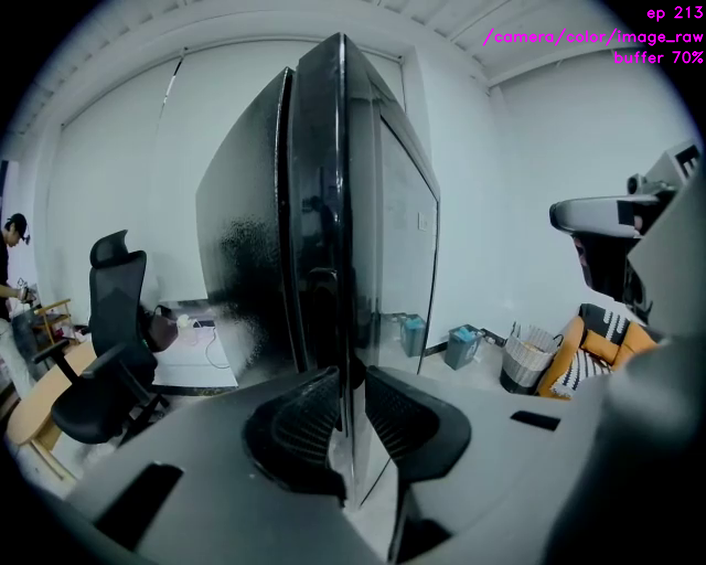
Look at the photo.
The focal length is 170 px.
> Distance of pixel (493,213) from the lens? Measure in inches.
43.2 inches
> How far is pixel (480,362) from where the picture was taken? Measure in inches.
43.0 inches
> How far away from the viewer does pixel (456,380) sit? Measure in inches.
38.4 inches
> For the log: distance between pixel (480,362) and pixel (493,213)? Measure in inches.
49.3 inches
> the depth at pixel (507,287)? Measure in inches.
54.8 inches
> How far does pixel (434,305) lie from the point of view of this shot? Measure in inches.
43.9 inches
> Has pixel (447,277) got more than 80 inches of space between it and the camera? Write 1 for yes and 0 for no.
0
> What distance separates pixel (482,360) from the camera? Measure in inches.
43.6 inches
